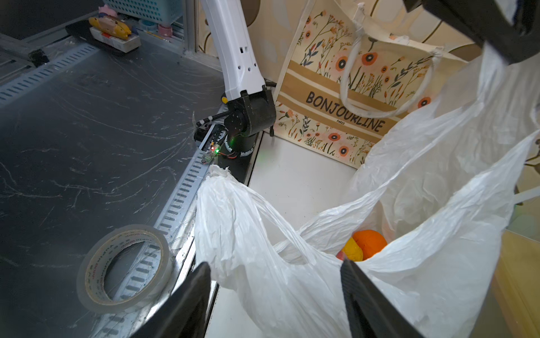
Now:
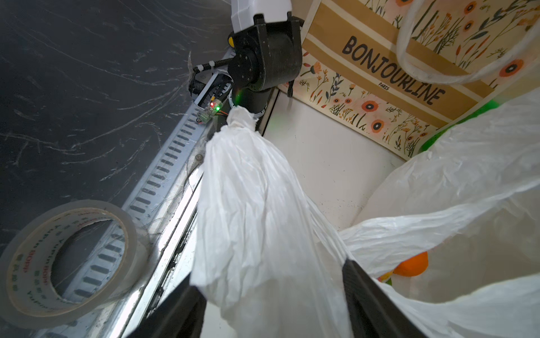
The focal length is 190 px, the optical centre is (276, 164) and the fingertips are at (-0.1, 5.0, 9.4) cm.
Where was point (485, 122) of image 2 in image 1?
[382, 142]
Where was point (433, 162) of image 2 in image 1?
[366, 171]
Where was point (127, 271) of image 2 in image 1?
[160, 277]
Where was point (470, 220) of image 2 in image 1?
[376, 201]
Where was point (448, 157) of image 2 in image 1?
[372, 166]
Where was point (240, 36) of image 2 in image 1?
[232, 103]
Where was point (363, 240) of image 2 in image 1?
[321, 225]
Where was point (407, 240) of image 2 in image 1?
[346, 220]
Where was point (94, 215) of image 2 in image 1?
[134, 236]
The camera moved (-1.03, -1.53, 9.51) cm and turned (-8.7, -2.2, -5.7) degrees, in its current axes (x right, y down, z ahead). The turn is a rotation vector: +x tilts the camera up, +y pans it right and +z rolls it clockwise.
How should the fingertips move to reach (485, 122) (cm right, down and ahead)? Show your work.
Match in image 1: (382, 142)
Lens distortion: small
Without the rotation = (382, 142) rotated by (8.7, 2.2, 5.7) degrees = (398, 123)
Disparity in x = 398 − 485 = -87 px
Pixels from centre = 398 − 276 = 122 px
Depth = (focal length × move right − pixels from centre × move ahead) ÷ disparity = (190 × (-1.03) − 122 × 9.51) ÷ (-87) = (-195.7 − 1160.22) ÷ (-87) = -1355.92 ÷ (-87) = 15.6 cm
Right of the camera ≈ 17.2 cm
Down from the camera ≈ -3.2 cm
Offset = (right, down, depth) − fingertips = (17.2, -3.2, 15.6) − (-0.1, 5.0, 9.4) = (17.3, -8.2, 6.2) cm
Would closing now pinch that exact spot? no
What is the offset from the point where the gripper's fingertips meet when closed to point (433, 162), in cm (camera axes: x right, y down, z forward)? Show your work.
Match in image 1: (366, 171)
Lens distortion: small
Without the rotation = (366, 171) rotated by (8.7, 2.2, 5.7) degrees = (376, 151)
Disparity in x = 376 − 433 = -57 px
Pixels from centre = 376 − 276 = 100 px
Depth = (focal length × move right − pixels from centre × move ahead) ÷ disparity = (190 × (-1.03) − 100 × 9.51) ÷ (-57) = (-195.7 − 951) ÷ (-57) = -1146.7 ÷ (-57) = 20.1 cm
Right of the camera = (x − centre x) × depth ÷ focal length = (433 − 276) × 20.1 ÷ 190 = 16.6 cm
Down from the camera = (y − centre y) × depth ÷ focal length = (162 − 164) × 20.1 ÷ 190 = -0.2 cm
Offset = (right, down, depth) − fingertips = (16.6, -0.2, 20.1) − (-0.1, 5.0, 9.4) = (16.7, -5.2, 10.7) cm
Would closing now pinch that exact spot? no
